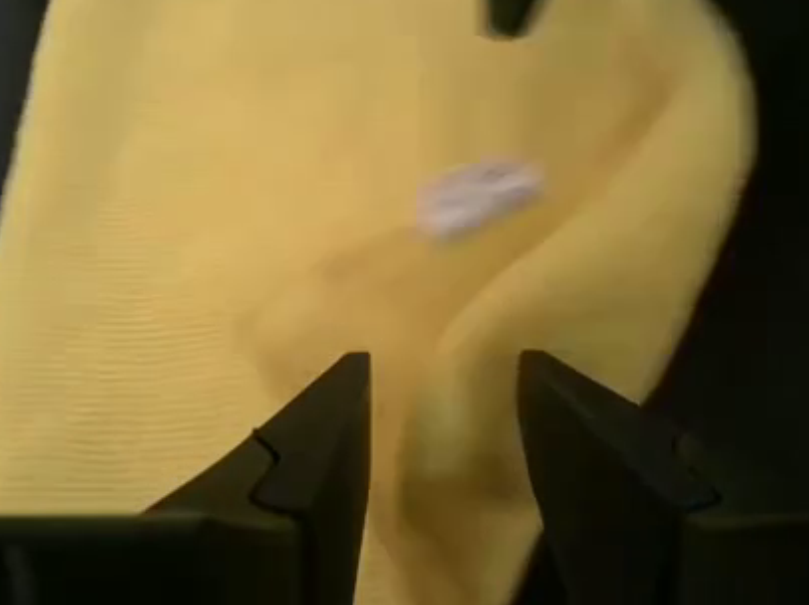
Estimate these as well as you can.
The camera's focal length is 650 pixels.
the white care label near <485, 190> long side:
2.5 centimetres
the white care label near <485, 190> → the cloth near <275, 78> length:
6.3 centimetres
shallower of the white care label near <485, 190> and the cloth near <275, 78>:
the white care label
